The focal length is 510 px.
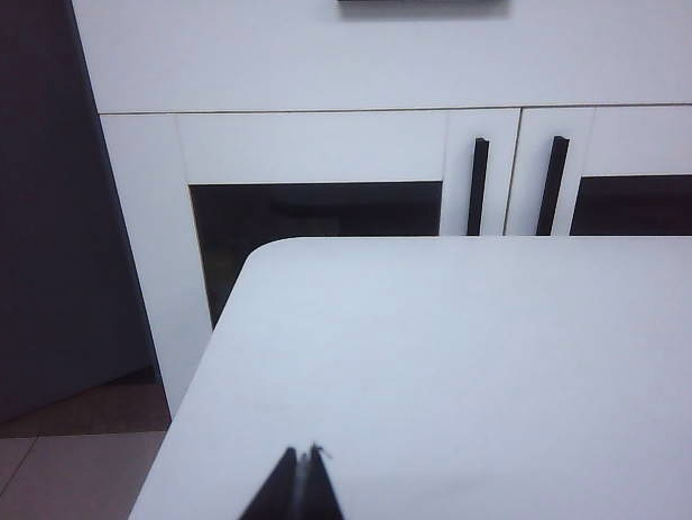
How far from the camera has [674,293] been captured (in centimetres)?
39.5

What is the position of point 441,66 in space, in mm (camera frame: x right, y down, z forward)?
(87, -176, 467)

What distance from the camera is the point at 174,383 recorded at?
63.0 centimetres

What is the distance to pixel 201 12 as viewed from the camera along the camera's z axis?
445 mm

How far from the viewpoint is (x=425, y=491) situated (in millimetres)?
241

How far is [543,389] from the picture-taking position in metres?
0.302

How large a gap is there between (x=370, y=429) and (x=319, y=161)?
0.302 m

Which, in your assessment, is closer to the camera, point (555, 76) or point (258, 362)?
point (258, 362)

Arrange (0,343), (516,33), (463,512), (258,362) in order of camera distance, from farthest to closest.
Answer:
(0,343)
(516,33)
(258,362)
(463,512)

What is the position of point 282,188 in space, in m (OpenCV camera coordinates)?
(-0.065, -0.073, 0.521)

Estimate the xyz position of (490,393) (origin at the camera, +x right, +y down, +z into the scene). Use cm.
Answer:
(8.5, 7.9, 29.9)

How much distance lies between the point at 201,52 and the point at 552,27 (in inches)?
12.31

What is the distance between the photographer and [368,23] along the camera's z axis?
17.70 inches

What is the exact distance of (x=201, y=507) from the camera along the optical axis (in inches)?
9.26

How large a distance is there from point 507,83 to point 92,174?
0.893 m

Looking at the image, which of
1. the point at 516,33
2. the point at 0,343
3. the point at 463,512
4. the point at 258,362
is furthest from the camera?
the point at 0,343

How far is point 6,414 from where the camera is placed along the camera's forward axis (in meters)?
1.268

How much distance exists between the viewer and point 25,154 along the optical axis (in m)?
1.009

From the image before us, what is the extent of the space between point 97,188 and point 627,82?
988mm

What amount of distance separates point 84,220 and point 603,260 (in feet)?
3.377

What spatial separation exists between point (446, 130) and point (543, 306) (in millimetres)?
201

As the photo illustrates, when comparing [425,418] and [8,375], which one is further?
[8,375]

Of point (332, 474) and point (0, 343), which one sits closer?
point (332, 474)
